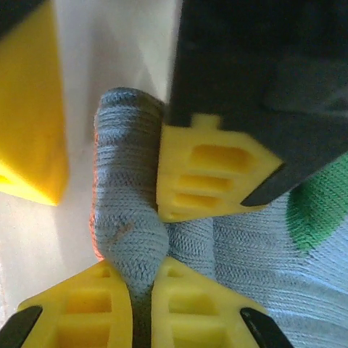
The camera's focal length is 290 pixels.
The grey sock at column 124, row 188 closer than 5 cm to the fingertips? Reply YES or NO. YES
